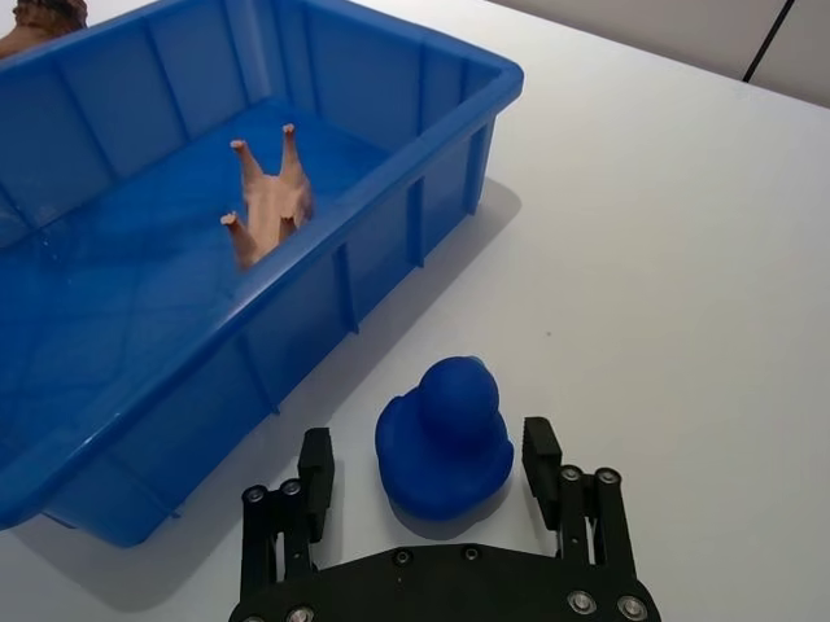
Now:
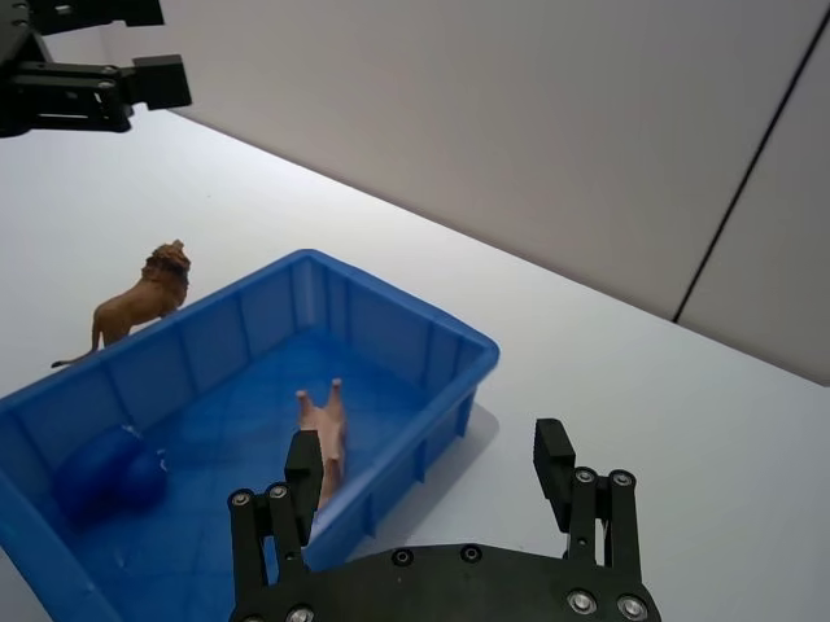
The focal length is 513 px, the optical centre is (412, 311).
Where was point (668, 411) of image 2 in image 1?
[741, 181]
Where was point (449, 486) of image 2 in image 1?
[456, 273]
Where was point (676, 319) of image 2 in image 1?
[747, 78]
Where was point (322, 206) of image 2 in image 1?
out of view
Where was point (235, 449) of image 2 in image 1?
[169, 239]
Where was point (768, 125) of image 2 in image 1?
out of view
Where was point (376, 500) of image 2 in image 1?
[353, 276]
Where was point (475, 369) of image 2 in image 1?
[488, 94]
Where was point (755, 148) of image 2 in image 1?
out of view
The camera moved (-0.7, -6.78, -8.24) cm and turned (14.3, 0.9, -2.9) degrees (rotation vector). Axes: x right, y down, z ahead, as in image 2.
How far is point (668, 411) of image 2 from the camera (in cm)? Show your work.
In image 1: (741, 181)
Lens distortion: small
Without the rotation = (741, 181) rotated by (-14.3, -0.9, 2.9) degrees = (724, 328)
Parallax in y = 328 - 411 = -83 px
Pixels from centre = 328 - 311 = 17 px
Depth = (focal length · move down - pixels from centre · move ahead) / parallax = (513 · (-6.78) - 17 · (-8.24)) / (-83) = (-3478.14 - (-140.08)) / (-83) = -3338.06 / (-83) = 40.2 cm
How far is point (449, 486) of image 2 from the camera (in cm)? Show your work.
In image 1: (456, 273)
Lens distortion: small
Without the rotation = (456, 273) rotated by (-14.3, -0.9, 2.9) degrees = (447, 404)
Parallax in y = 404 - 486 = -82 px
Pixels from centre = 404 - 311 = 93 px
Depth = (focal length · move down - pixels from centre · move ahead) / parallax = (513 · (-6.78) - 93 · (-8.24)) / (-82) = (-3478.14 - (-766.32)) / (-82) = -2711.82 / (-82) = 33.1 cm
